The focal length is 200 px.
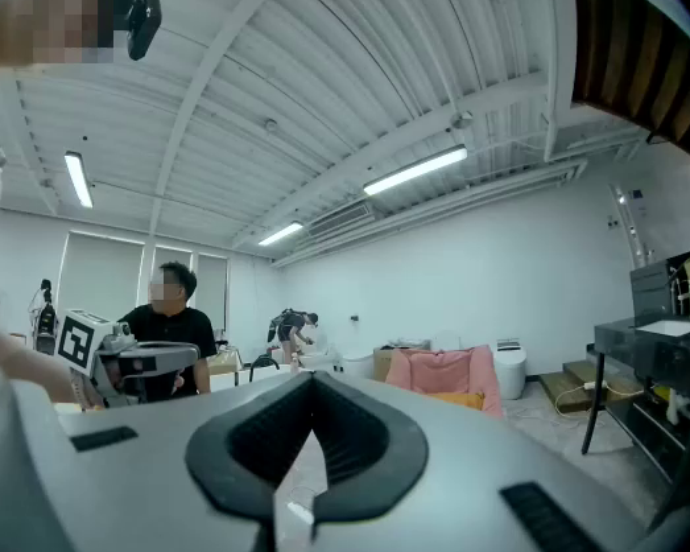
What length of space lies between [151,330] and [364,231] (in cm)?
318.7

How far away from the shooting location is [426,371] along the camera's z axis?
117.7 centimetres

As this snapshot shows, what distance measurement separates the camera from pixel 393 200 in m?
3.159

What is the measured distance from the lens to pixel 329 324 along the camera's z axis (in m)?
4.090

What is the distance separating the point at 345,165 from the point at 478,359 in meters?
2.253

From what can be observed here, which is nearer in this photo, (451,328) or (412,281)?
(451,328)

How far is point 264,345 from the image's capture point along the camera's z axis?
4416 millimetres

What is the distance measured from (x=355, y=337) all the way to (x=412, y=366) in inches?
97.93

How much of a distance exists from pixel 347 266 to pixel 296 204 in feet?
5.805

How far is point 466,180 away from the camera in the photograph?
8.463ft

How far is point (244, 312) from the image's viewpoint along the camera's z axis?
4232 mm

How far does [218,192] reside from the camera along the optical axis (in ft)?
7.821

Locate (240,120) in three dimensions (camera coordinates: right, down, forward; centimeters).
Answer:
(-93.9, -148.6, 143.4)

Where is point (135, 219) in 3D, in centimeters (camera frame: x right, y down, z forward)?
(-378.0, -105.4, 238.2)

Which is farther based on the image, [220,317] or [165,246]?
[220,317]

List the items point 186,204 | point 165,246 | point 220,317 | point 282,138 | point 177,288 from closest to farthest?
point 177,288
point 282,138
point 186,204
point 165,246
point 220,317

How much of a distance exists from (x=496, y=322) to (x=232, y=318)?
15.954ft

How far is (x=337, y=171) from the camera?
2.243 m

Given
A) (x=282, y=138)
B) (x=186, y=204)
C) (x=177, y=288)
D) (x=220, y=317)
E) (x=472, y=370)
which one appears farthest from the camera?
(x=220, y=317)

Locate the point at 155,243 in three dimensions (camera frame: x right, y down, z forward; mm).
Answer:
(-3763, -664, 2896)

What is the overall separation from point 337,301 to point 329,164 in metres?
2.632

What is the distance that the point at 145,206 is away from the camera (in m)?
2.185

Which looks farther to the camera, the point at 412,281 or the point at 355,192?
the point at 412,281
